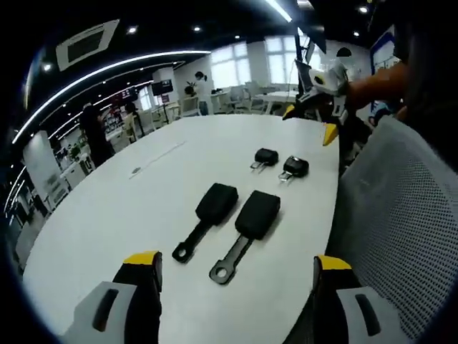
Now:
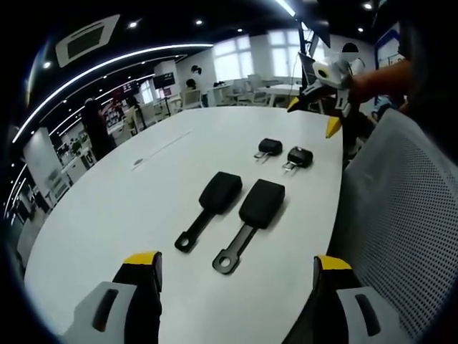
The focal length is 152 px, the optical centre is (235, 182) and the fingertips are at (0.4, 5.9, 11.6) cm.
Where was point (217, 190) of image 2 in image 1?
[213, 202]
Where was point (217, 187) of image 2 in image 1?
[214, 198]
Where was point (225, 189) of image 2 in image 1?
[221, 200]
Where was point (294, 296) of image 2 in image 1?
[290, 303]
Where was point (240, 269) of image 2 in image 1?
[236, 279]
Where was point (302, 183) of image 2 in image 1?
[298, 193]
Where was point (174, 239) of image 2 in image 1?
[172, 250]
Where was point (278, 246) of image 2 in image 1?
[273, 256]
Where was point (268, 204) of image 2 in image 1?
[263, 215]
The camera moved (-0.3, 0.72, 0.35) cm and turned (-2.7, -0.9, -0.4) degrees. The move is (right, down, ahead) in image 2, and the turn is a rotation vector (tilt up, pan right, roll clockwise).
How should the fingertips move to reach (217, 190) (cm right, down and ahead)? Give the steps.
Match in image 1: (213, 202)
Lens distortion: small
Corrected for the turn = (213, 202) rotated by (2.7, 0.9, 0.4) degrees = (215, 195)
Shift in y = 195 - 190 = 5 px, too small to triangulate
Estimated depth ≈ 24.8 cm
Right of the camera = (x - centre x) · depth / focal length = (217 - 235) · 24.8 / 152 = -2.9 cm
Down from the camera = (y - centre y) · depth / focal length = (190 - 182) · 24.8 / 152 = 1.3 cm
From the fingertips = (right, down, depth) - fingertips = (-2.9, 1.3, 24.8) - (0.4, 5.9, 11.6) = (-3.3, -4.6, 13.2) cm
Between the fingers? no
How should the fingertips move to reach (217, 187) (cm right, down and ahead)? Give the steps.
Match in image 1: (214, 198)
Lens distortion: small
Corrected for the turn = (214, 198) rotated by (2.7, 0.9, 0.4) degrees = (216, 191)
Shift in y = 191 - 187 = 4 px, too small to triangulate
Estimated depth ≈ 25.2 cm
Right of the camera = (x - centre x) · depth / focal length = (217 - 235) · 25.2 / 152 = -3.0 cm
Down from the camera = (y - centre y) · depth / focal length = (187 - 182) · 25.2 / 152 = 0.8 cm
From the fingertips = (right, down, depth) - fingertips = (-3.0, 0.8, 25.2) - (0.4, 5.9, 11.6) = (-3.4, -5.1, 13.6) cm
Between the fingers? no
